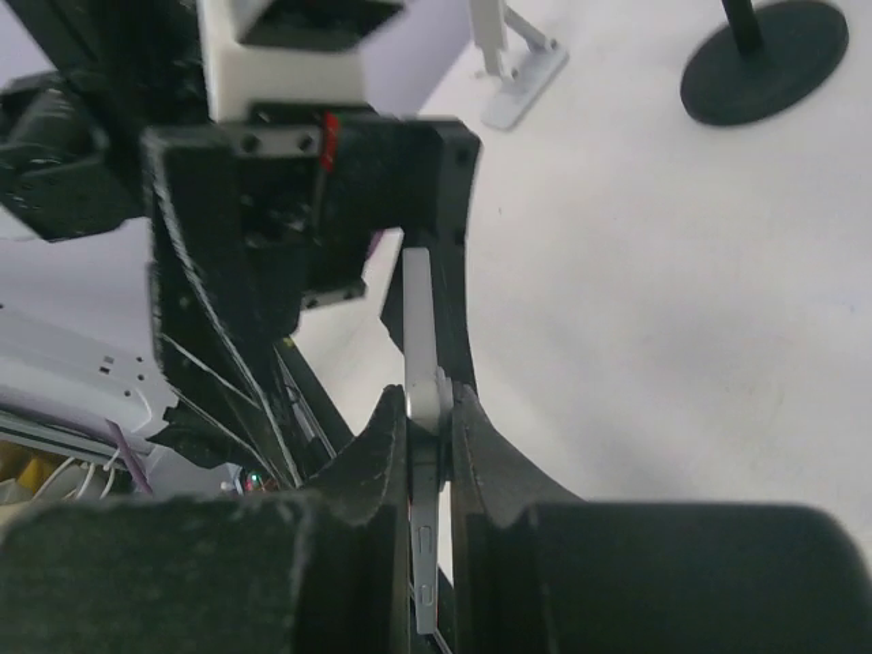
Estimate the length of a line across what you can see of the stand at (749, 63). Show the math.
True size ~ 10.8 cm
Endpoints: (688, 63), (838, 63)
Apparent size = 838 - 688 = 150 px
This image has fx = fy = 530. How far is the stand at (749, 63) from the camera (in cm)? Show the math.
Distance = focal length * true size / apparent size = 530 * 10.8 / 150 = 38.2 cm
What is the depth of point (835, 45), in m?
0.37
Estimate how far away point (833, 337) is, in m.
0.30
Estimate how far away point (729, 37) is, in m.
0.42
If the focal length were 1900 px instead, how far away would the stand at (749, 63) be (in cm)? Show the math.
Distance = focal length * true size / apparent size = 1900 * 10.8 / 150 = 136.8 cm
